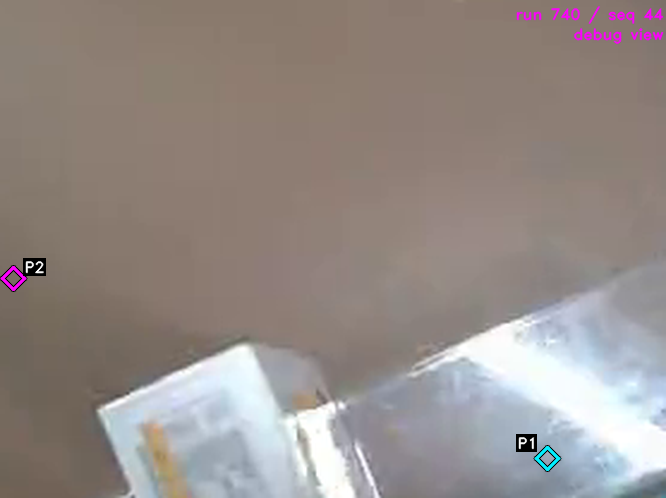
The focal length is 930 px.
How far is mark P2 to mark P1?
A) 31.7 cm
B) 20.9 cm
A
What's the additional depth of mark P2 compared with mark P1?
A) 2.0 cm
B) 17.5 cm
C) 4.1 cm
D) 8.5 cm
B
